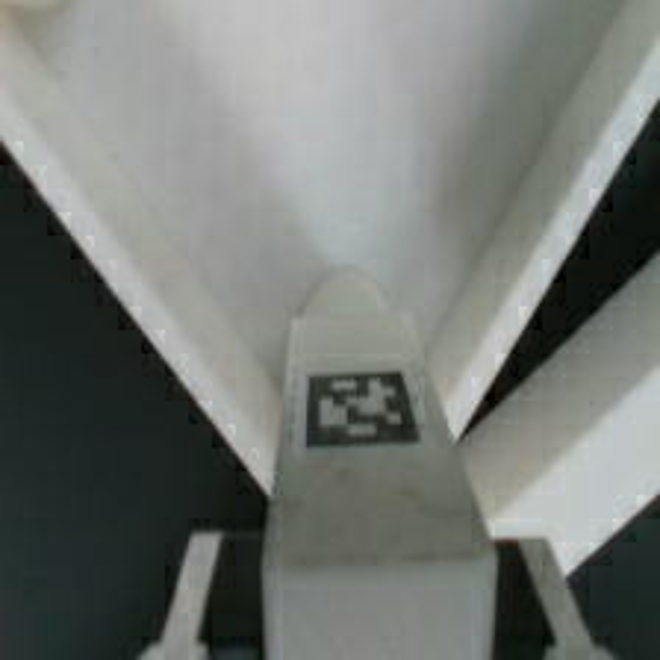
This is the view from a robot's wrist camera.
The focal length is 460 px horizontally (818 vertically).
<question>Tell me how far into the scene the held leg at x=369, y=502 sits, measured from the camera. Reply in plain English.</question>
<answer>Close to 2.6 in.</answer>
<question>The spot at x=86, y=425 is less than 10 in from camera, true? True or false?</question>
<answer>True</answer>
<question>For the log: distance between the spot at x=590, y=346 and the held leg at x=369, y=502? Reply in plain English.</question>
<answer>About 4.1 in apart.</answer>
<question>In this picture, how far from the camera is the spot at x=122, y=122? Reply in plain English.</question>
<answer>Around 5.3 in.</answer>
